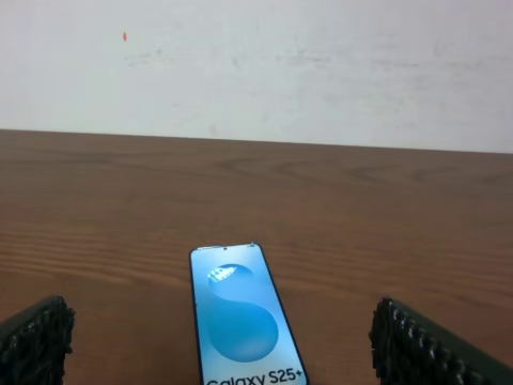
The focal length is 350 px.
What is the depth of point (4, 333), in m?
0.071
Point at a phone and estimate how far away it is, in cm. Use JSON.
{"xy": [249, 356], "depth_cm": 25.6}
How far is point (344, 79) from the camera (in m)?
0.552
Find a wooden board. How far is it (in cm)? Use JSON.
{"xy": [31, 214], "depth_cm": 41.6}
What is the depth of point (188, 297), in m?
0.313
